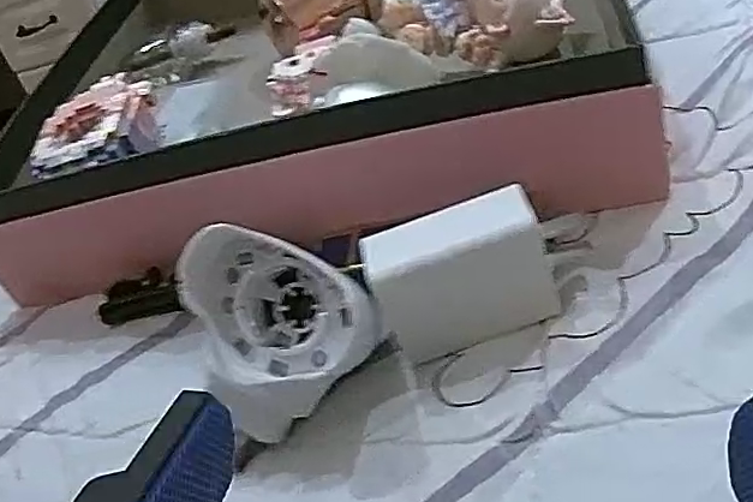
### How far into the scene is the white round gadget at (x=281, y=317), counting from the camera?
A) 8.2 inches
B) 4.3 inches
A

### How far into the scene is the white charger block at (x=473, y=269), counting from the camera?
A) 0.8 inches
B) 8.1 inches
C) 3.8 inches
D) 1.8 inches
B

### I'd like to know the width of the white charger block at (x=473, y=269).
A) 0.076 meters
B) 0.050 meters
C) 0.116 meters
B

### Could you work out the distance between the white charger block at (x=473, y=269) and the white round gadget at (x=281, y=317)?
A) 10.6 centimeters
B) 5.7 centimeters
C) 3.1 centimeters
B

